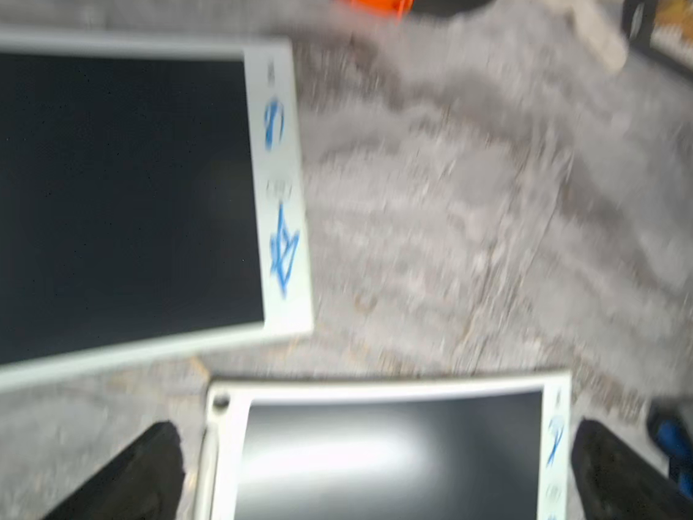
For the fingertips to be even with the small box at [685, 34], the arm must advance 34 cm.
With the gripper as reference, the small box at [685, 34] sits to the right.
